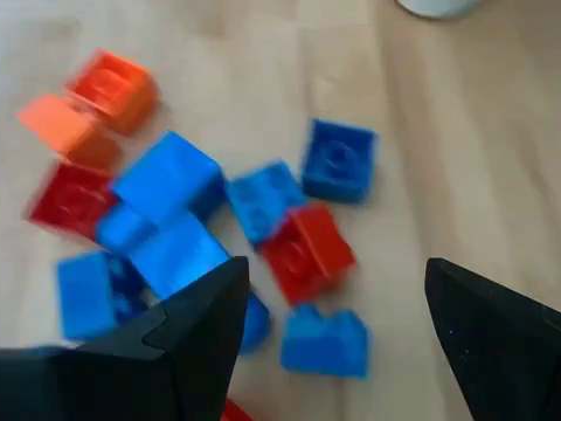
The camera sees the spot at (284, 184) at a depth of 17cm.
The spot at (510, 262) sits 17cm from the camera.
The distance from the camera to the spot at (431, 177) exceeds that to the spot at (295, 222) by 4cm.
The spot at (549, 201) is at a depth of 18cm.
